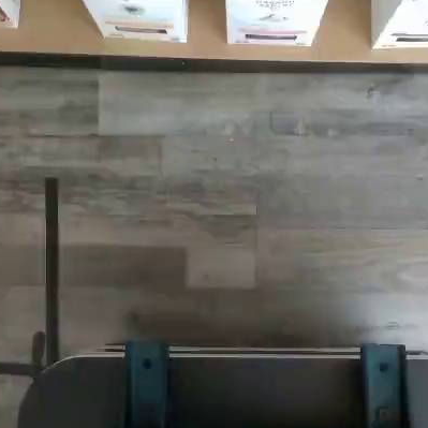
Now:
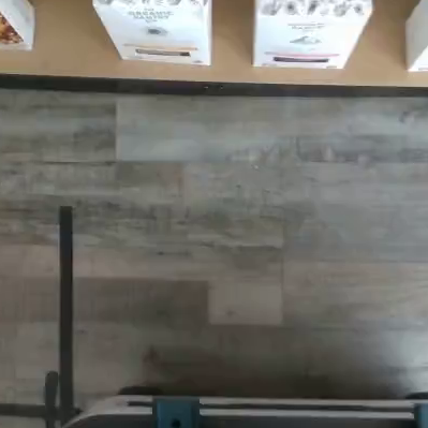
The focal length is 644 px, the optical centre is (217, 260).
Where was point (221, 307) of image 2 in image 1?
[198, 271]
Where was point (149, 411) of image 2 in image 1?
[123, 354]
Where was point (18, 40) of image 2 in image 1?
[5, 18]
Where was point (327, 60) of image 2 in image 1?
[295, 37]
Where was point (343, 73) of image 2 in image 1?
[311, 50]
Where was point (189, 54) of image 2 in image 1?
[166, 31]
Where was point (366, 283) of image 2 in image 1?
[334, 249]
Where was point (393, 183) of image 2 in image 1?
[359, 155]
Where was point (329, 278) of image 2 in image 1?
[300, 244]
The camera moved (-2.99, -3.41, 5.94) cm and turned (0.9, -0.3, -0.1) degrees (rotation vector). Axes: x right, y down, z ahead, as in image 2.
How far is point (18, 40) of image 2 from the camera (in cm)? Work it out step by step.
Same point in image 1: (5, 18)
Lens distortion: small
Without the rotation = (5, 18) rotated by (-0.9, 0.3, 0.1) degrees = (10, 30)
Parallax in y = 30 - 40 = -10 px
Pixels from centre = 30 - 260 = -230 px
Depth = (focal length * move down - pixels from centre * move ahead) / parallax = (644 * (-3.41) - (-230) * 5.94) / (-10) = (-2196.04 - (-1366.2)) / (-10) = -829.84 / (-10) = 83.0 cm
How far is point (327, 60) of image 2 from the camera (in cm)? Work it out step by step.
Same point in image 1: (295, 37)
Lens distortion: small
Without the rotation = (295, 37) rotated by (-0.9, 0.3, 0.1) degrees = (298, 48)
Parallax in x = 298 - 327 = -29 px
Pixels from centre = 298 - 217 = 81 px
Depth = (focal length * move right - pixels from centre * move ahead) / parallax = (644 * (-2.99) - 81 * 5.94) / (-29) = (-1925.56 - 481.14) / (-29) = -2406.7 / (-29) = 83.0 cm
